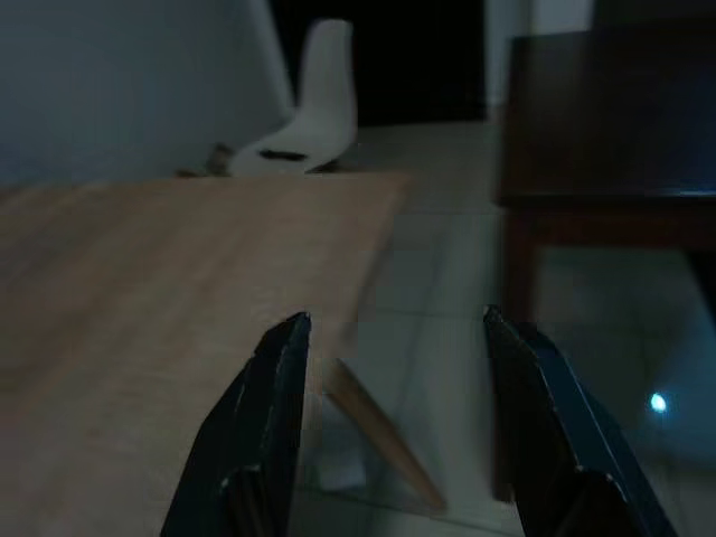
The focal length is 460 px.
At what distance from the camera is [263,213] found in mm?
432

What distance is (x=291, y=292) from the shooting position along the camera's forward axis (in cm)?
32.5

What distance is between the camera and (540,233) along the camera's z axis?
43.7 cm

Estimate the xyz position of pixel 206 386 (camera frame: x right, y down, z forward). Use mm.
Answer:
(-90, 70, 266)

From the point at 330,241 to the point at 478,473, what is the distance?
0.681 meters

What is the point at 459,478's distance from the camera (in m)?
0.856

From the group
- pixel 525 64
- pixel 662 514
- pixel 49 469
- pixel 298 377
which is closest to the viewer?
pixel 662 514

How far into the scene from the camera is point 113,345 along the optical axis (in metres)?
0.319

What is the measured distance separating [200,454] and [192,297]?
0.959 feet

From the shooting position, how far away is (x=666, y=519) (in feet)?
0.195

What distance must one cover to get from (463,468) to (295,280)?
69.8 cm

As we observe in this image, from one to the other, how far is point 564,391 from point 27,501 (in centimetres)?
27.0

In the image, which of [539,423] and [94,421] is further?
[94,421]

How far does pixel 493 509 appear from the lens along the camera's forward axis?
0.793 meters

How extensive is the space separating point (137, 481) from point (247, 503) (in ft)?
0.644

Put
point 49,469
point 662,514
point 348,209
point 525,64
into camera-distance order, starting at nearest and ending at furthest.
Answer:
point 662,514 → point 49,469 → point 348,209 → point 525,64

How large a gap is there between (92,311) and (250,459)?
0.356 metres

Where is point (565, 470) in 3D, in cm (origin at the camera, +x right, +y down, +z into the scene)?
(3.0, 3.0, 6.7)

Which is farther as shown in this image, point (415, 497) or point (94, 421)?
point (415, 497)

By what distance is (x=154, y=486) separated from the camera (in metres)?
0.219

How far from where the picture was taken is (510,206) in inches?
16.79

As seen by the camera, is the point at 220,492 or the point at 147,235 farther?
the point at 147,235

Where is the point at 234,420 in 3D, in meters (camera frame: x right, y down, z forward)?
(-0.020, 0.025, 0.073)
